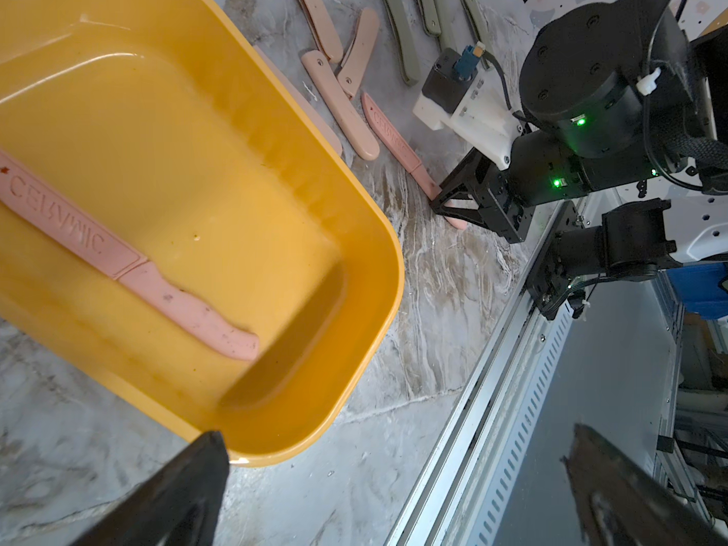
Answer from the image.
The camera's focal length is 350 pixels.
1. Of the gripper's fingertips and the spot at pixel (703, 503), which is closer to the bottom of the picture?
The spot at pixel (703, 503)
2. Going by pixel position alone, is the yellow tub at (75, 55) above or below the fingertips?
Above
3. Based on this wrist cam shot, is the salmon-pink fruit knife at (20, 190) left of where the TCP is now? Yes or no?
Yes
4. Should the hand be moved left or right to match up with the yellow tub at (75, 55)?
Left
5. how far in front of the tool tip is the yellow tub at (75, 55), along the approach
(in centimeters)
15.5 centimeters
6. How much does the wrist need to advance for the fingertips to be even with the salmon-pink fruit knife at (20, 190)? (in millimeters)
105 millimeters
